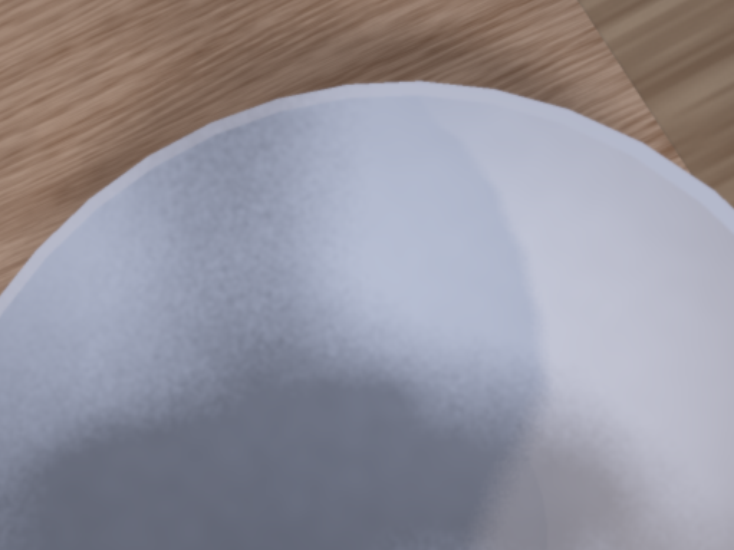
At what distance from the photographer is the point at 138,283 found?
0.147 m

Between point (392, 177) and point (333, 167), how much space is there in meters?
0.013

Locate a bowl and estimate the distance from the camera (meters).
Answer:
(404,394), 0.154 meters

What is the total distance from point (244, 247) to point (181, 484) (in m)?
0.056

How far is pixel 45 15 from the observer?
0.747ft

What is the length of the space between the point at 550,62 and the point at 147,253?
0.114m

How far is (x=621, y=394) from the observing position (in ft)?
0.442

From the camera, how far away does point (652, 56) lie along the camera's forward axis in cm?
17.3

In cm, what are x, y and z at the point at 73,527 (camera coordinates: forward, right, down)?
(14.2, -6.1, 5.3)

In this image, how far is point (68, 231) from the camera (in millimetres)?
134

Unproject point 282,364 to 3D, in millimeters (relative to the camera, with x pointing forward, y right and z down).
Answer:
(161, -20, 21)

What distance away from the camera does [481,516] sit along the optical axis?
5.56 inches

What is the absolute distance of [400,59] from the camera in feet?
0.624

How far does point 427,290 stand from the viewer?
0.154 m
